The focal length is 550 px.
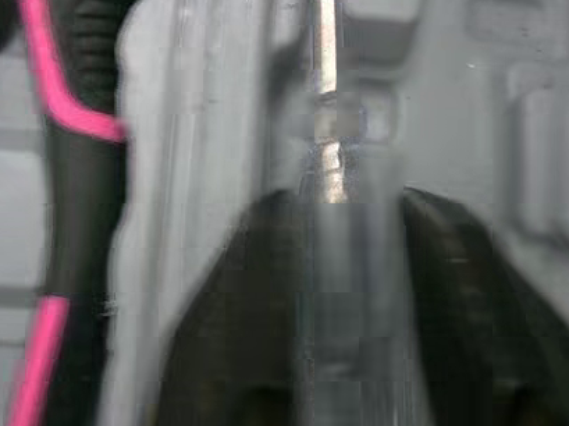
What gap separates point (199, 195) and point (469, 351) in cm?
5.3

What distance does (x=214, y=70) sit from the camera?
0.097 meters

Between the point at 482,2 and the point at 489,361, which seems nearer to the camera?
the point at 489,361

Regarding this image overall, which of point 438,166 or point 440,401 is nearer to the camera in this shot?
point 440,401

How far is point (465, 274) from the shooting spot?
0.231ft

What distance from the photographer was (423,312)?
0.083 metres

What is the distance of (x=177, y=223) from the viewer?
9.8 centimetres

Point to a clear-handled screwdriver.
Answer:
(331, 265)

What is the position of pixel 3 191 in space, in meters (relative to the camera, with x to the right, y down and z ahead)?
(-0.057, -0.005, 0.114)

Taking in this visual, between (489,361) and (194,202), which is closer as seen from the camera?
(489,361)

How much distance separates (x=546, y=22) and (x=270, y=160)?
2.76 inches

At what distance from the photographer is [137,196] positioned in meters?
0.097

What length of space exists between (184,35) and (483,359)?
0.237 ft

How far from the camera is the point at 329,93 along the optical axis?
0.105 metres

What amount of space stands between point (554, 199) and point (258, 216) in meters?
0.064

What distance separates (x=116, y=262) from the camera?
99 mm

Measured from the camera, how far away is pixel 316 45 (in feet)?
0.345

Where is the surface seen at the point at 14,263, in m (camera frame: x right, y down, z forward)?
(-0.055, 0.010, 0.115)
